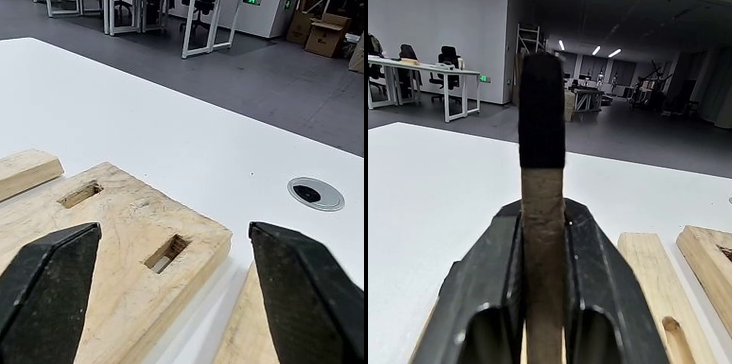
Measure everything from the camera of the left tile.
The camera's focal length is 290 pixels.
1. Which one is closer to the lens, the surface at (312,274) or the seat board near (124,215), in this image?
The surface at (312,274).
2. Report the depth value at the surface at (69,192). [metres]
0.221 metres.
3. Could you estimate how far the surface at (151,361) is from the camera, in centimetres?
14.7 centimetres.
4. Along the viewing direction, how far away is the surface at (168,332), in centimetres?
16.1 centimetres.
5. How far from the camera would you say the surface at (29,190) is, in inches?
10.2 inches.
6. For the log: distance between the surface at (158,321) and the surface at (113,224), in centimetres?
7.7 centimetres.
